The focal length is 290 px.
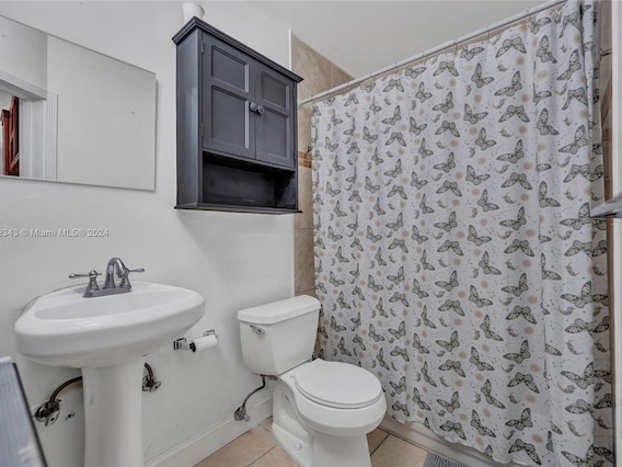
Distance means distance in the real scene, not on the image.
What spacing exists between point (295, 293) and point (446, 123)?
1305mm

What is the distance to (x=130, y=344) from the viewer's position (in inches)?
31.5

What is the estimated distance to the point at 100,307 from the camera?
3.28 ft

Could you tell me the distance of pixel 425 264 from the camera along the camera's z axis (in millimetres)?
1446

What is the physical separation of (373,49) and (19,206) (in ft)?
7.11

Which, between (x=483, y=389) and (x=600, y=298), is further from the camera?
(x=483, y=389)

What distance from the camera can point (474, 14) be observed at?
1726 millimetres

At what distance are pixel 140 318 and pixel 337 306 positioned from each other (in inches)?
47.2

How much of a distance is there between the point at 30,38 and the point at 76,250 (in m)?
0.73

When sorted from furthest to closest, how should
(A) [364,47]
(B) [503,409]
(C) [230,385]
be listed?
(A) [364,47], (C) [230,385], (B) [503,409]

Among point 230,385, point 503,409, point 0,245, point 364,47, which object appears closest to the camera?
point 0,245

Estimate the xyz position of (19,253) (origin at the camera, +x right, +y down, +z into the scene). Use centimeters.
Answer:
(-96, 7, 99)

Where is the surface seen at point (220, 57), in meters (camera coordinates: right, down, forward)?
(-0.41, -0.80, 1.34)

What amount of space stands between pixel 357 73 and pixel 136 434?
264cm

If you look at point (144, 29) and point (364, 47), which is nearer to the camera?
point (144, 29)

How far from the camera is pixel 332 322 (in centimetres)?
184

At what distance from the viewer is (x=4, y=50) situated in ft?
3.20

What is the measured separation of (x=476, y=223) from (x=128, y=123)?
1558 mm

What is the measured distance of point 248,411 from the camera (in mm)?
1663

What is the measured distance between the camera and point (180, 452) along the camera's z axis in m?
1.37

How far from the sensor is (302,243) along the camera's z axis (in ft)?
6.47

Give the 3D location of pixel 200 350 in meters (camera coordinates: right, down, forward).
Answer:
(-0.49, 0.52, 1.32)
